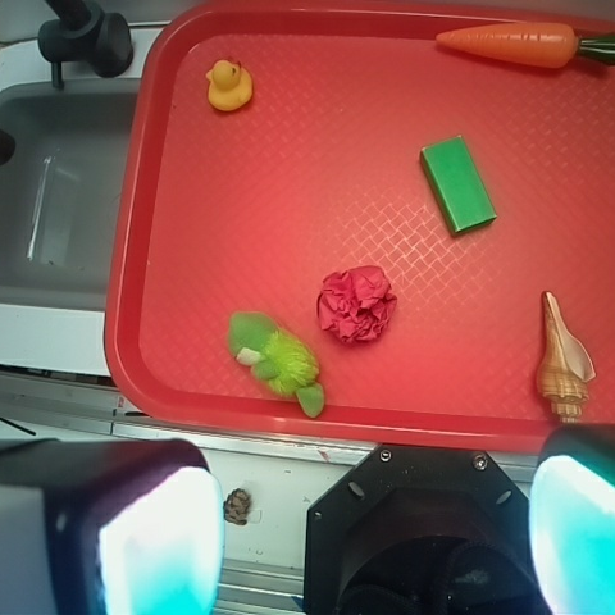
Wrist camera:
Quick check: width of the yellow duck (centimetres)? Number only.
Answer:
3.0
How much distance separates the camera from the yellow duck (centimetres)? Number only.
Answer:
28.1
